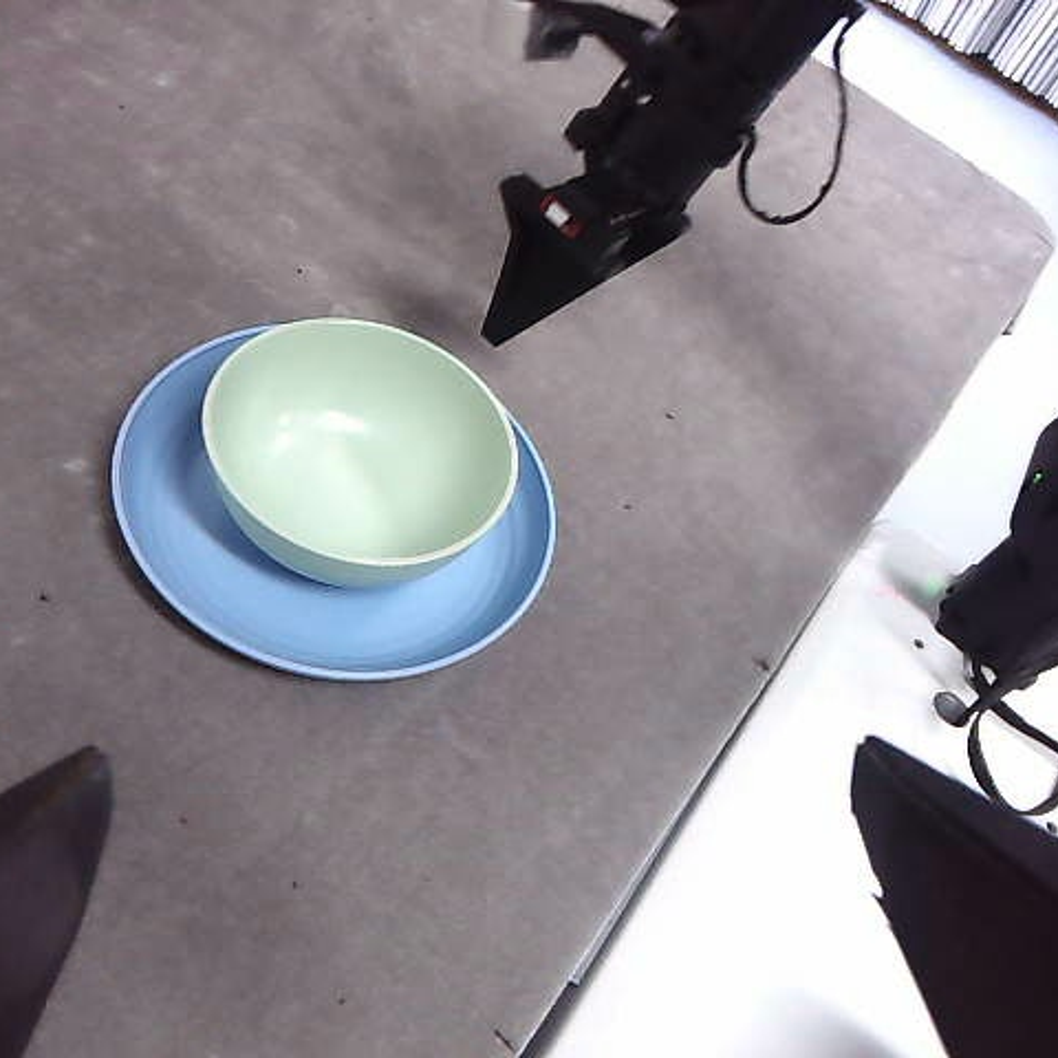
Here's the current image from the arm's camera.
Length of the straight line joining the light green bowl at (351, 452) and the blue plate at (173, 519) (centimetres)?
9.1
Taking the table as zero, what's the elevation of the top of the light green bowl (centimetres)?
5.5
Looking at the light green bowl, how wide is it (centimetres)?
13.8
